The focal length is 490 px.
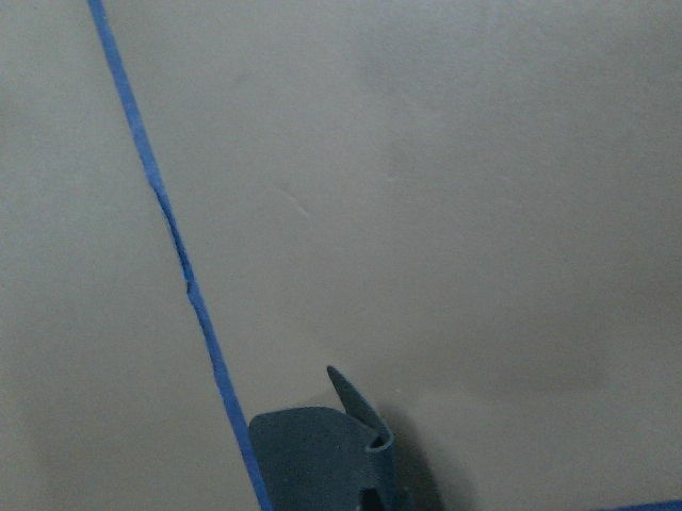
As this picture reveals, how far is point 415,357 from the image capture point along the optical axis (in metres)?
0.219

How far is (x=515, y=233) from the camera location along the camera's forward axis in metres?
0.198

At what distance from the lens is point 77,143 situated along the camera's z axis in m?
0.292

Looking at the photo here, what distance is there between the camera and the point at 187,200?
0.262 metres

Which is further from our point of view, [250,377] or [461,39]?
[250,377]

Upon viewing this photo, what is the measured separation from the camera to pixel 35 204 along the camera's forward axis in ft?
1.022

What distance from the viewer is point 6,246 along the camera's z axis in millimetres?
327

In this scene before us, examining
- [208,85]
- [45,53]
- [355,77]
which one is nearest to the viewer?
[355,77]

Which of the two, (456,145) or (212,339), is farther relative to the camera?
(212,339)

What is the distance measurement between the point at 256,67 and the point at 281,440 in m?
0.179

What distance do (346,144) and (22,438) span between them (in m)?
0.307

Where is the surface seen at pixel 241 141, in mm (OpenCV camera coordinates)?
(-50, -56, 245)

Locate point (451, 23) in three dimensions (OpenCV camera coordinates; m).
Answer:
(0.044, -0.094, 0.200)

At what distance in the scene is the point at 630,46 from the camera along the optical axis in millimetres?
176

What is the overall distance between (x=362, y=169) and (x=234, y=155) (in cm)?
6.9

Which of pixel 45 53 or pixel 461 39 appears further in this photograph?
pixel 45 53

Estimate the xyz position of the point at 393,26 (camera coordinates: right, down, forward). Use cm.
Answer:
(2.2, -9.7, 20.9)

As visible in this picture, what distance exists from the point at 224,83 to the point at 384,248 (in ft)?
0.381

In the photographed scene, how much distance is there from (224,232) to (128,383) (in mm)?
117

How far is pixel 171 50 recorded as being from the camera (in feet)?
0.843

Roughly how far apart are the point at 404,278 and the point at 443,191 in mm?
42

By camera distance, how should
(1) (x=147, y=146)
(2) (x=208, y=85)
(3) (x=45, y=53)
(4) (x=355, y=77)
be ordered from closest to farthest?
1. (4) (x=355, y=77)
2. (2) (x=208, y=85)
3. (1) (x=147, y=146)
4. (3) (x=45, y=53)

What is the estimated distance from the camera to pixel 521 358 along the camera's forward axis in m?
0.201
